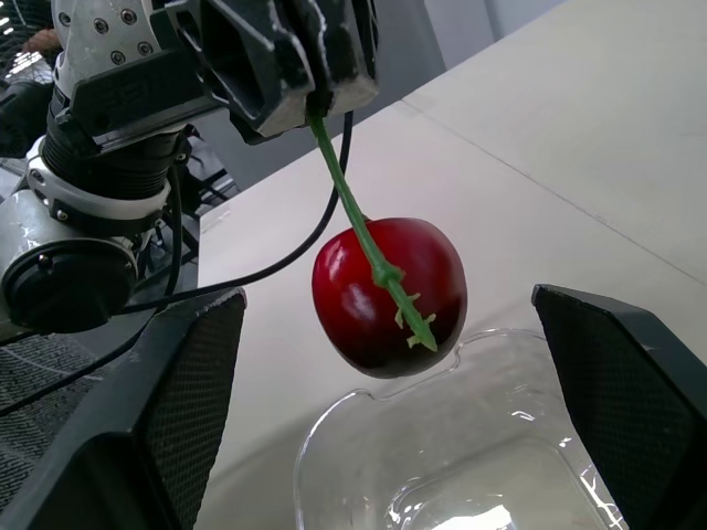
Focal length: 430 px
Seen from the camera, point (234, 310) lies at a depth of 0.093 m.
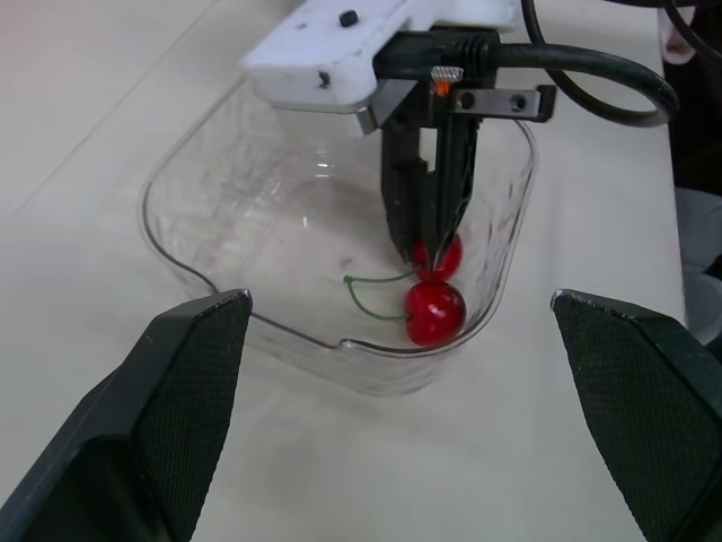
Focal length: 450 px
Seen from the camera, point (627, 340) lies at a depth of 0.075 m.
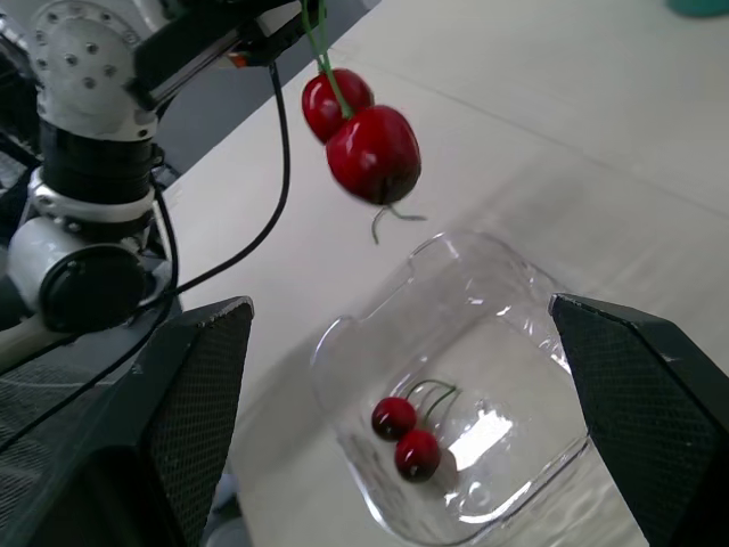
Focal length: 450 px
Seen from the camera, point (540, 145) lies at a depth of 0.389 m.
